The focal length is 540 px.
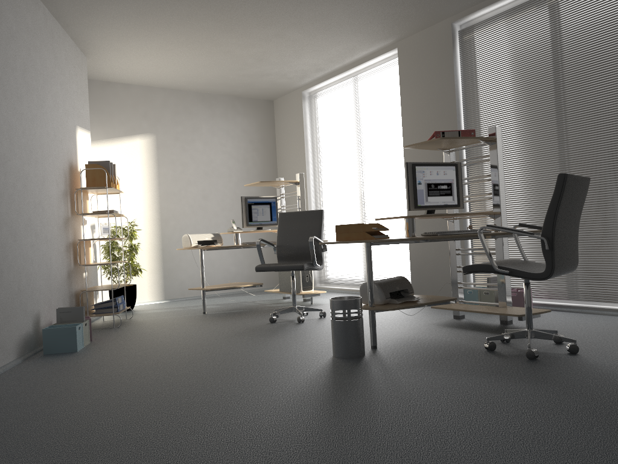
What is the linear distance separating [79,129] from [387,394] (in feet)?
15.3

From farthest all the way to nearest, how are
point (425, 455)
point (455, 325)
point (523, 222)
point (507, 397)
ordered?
point (523, 222) → point (455, 325) → point (507, 397) → point (425, 455)

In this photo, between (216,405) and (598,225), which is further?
(598,225)

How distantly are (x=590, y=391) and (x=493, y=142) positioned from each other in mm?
2308

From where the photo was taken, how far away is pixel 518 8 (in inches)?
198

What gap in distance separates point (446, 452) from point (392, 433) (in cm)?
26

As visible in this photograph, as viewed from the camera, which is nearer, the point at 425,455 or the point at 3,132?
the point at 425,455

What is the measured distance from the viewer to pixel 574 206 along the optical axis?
3.18 metres

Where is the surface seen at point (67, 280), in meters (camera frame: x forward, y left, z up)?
(5.04, 2.28, -0.45)

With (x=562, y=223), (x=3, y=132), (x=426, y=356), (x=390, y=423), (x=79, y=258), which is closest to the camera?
(x=390, y=423)

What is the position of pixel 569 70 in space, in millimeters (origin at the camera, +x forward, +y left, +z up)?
(4651, -2263, 1403)

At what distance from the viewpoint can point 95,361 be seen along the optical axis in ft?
12.1

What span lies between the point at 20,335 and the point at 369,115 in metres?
4.64

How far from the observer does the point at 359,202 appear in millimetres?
7160

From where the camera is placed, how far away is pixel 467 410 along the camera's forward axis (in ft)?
7.44

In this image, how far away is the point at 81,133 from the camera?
581cm

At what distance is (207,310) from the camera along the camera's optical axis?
20.2ft

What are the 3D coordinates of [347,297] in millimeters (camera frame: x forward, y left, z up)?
(3554, -255, -435)

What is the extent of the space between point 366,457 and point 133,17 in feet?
15.6

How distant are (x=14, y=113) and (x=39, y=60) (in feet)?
2.77

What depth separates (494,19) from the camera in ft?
17.2

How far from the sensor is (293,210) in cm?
822

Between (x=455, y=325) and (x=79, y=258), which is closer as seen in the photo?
(x=455, y=325)
